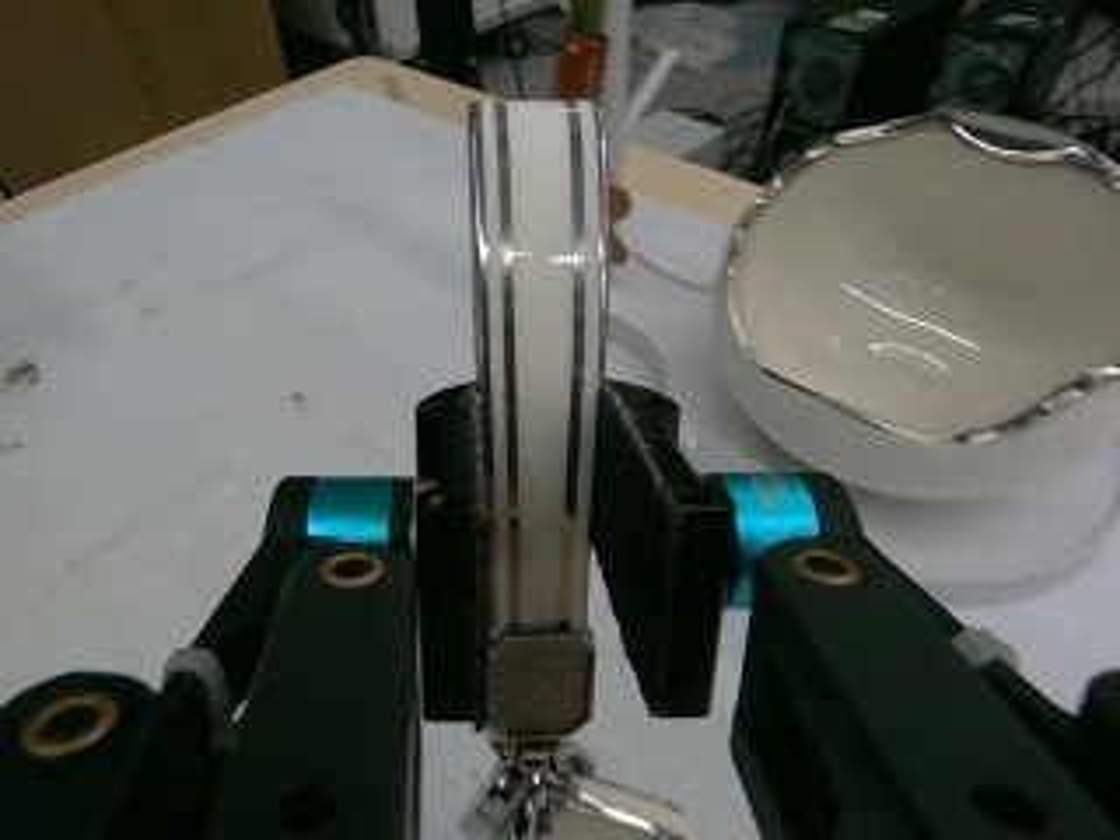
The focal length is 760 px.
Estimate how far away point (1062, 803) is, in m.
0.04
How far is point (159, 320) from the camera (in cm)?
41.9
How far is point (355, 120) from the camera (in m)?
0.58
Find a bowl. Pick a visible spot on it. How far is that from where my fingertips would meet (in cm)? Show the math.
Where the fingertips would meet: at (521, 463), depth ≈ 11.2 cm
Bowl: at (946, 330), depth ≈ 29.0 cm
Ahead = object depth − fingertip depth = 29.0 − 11.2 = 17.8 cm
Right of the fingertips ≈ 17.7 cm
Down from the fingertips ≈ -4.0 cm
Straight-line distance = √(ahead² + right² + down²) = √(17.8² + 17.7² + (-4.0)²) = 25.4 cm
